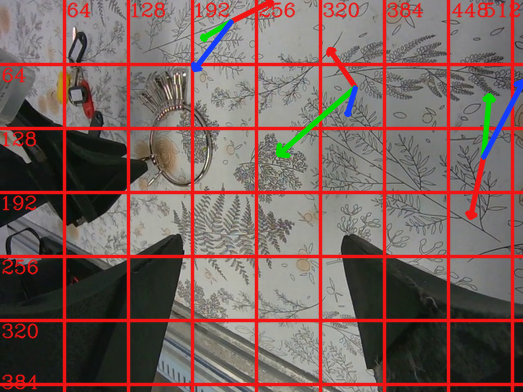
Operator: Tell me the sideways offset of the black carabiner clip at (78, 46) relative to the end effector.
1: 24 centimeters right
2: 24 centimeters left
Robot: 2
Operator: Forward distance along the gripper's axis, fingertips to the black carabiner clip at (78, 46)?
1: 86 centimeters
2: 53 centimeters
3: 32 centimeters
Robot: 3
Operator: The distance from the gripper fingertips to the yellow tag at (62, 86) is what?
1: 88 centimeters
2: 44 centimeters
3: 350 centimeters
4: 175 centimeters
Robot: 2
